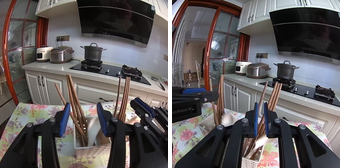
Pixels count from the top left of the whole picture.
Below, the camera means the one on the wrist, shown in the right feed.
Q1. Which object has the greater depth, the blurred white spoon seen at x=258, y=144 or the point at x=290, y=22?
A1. The point at x=290, y=22

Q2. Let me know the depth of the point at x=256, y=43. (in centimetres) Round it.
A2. 142 centimetres

